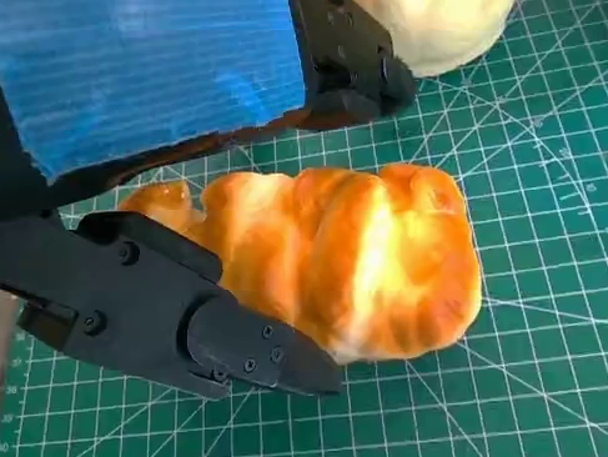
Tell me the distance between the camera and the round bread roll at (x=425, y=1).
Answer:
15.9 cm
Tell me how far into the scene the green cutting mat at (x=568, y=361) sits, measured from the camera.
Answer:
14.4 cm
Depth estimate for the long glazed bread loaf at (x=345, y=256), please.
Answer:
12.3 cm
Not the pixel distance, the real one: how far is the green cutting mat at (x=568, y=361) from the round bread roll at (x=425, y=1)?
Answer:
12.1 cm
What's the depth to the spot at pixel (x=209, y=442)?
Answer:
15.6 cm
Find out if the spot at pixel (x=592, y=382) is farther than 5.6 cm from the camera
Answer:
Yes
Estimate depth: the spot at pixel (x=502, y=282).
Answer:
15.9 cm
